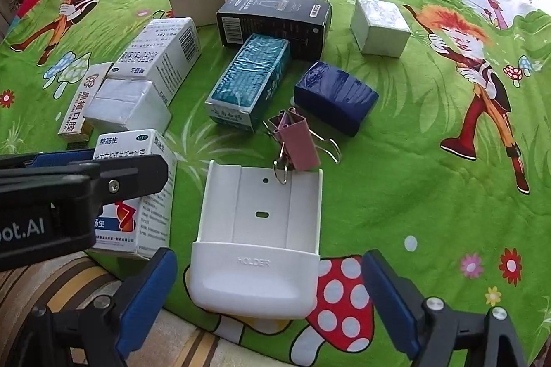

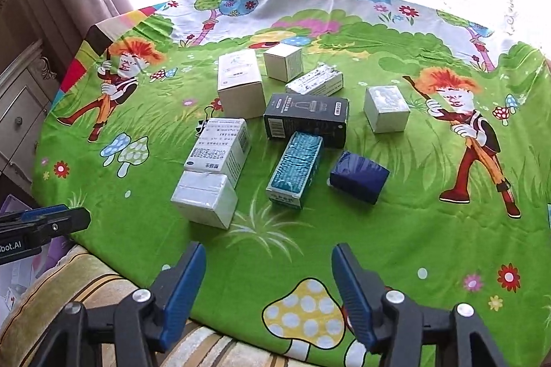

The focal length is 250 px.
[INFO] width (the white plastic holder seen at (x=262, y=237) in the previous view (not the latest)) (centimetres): 6.4
